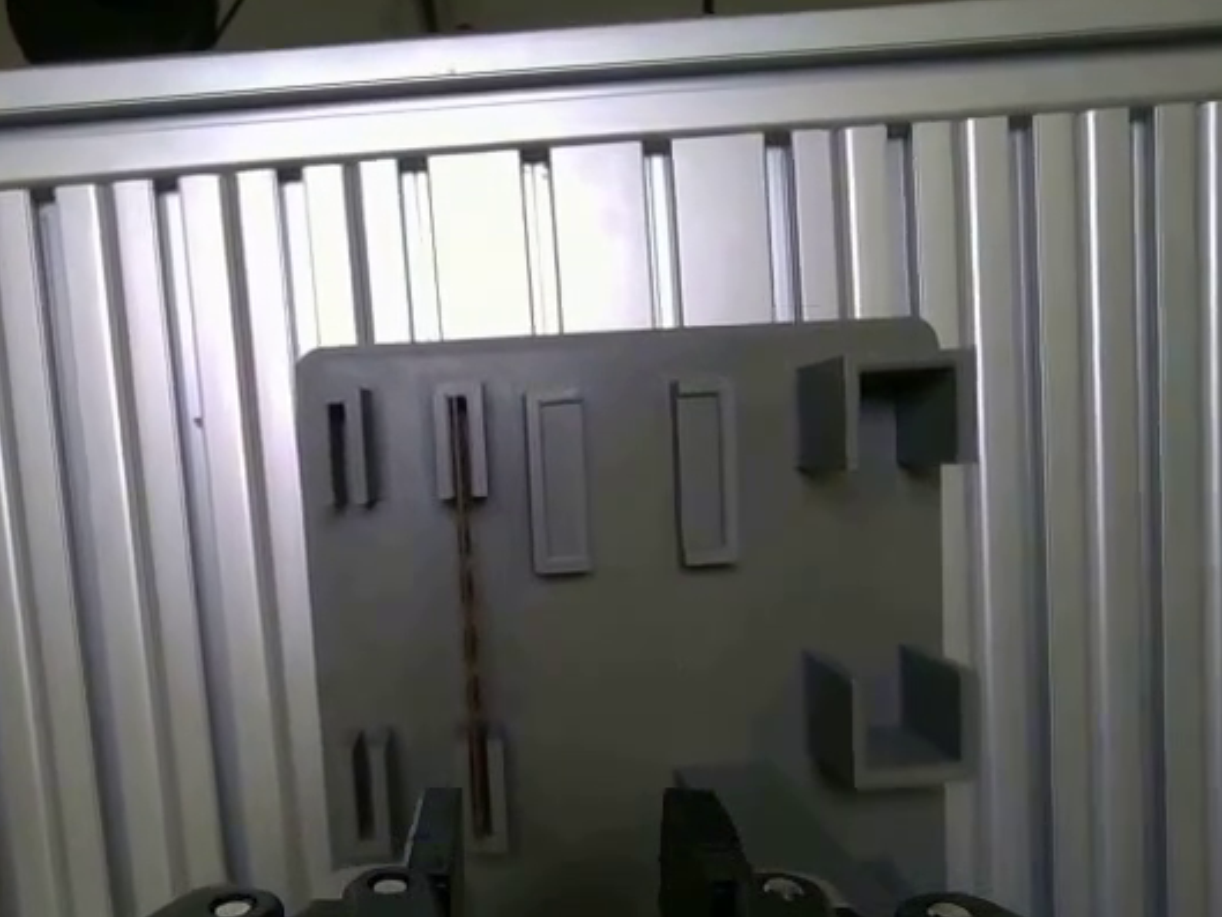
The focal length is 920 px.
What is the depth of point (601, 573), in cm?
29.4
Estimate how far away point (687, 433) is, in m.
0.28
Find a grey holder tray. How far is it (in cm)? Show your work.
Position in the image: (705, 504)
Edge pixels: (319, 672), (939, 637)
Size in pixels = √((939 - 319)² + (672 - 637)²) = 621 px
Real size ≈ 20.3 cm
Depth = focal length · real size / size in pixels = 920 · 20.3 / 621 = 30.1 cm
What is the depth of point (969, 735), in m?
0.27
